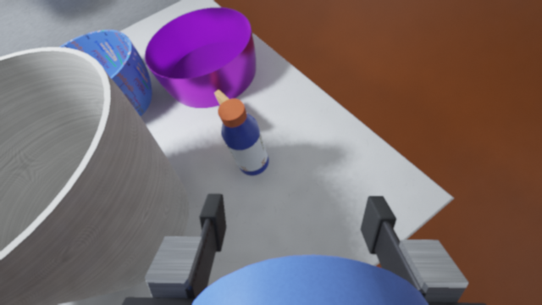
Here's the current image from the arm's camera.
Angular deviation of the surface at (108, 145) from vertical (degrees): 3
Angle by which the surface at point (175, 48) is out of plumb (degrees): 6
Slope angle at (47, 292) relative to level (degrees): 83
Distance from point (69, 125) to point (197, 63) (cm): 25.8
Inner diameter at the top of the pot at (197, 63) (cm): 18.3
